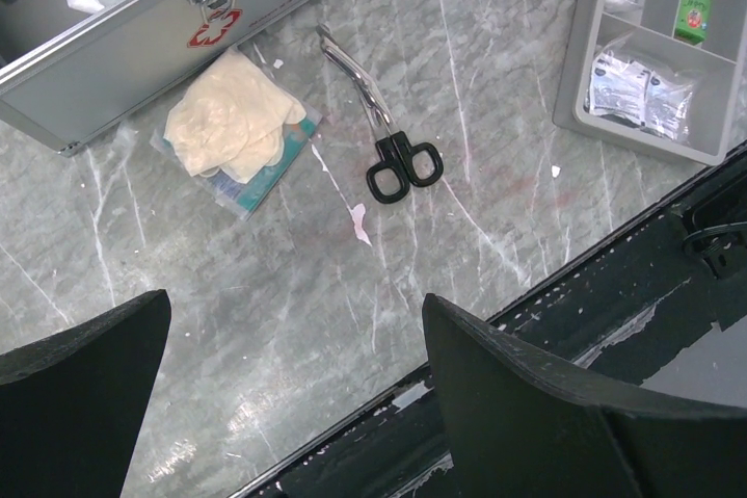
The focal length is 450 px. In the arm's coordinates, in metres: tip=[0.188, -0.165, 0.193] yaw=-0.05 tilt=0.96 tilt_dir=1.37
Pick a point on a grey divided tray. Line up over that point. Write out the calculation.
Grey divided tray: pixel (716, 56)
Spot straight below the gripper: (254, 288)
Error right in the image ≈ 0.361 m
Error up in the image ≈ 0.187 m
Image right, in the arm's axes = (cos(yaw), sin(yaw)) = (cos(-0.05), sin(-0.05)) = (0.999, -0.050)
Image up, in the arm's axes = (-sin(yaw), cos(yaw)) = (0.050, 0.999)
Move = error right × image right + error up × image up = 0.361 × (0.999, -0.050) + 0.187 × (0.050, 0.999) = (0.370, 0.169) m
Target = tip + move = (0.188, -0.165) + (0.370, 0.169) = (0.558, 0.004) m
Distance to move = √(0.370² + 0.169²) = 0.407 m
Lined up already (within 0.02 m)? 0.407 ≥ 0.02, so no
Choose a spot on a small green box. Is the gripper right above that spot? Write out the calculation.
Small green box: pixel (691, 27)
Spot straight below the gripper: (254, 288)
Error right in the image ≈ 0.357 m
Error up in the image ≈ 0.219 m
Image right, in the arm's axes = (cos(yaw), sin(yaw)) = (cos(-0.05), sin(-0.05)) = (0.999, -0.050)
Image up, in the arm's axes = (-sin(yaw), cos(yaw)) = (0.050, 0.999)
Move = error right × image right + error up × image up = 0.357 × (0.999, -0.050) + 0.219 × (0.050, 0.999) = (0.368, 0.201) m
Target = tip + move = (0.188, -0.165) + (0.368, 0.201) = (0.556, 0.036) m
Distance to move = √(0.368² + 0.201²) = 0.419 m
Lined up (within 0.02 m)? 0.419 ≥ 0.02, so no
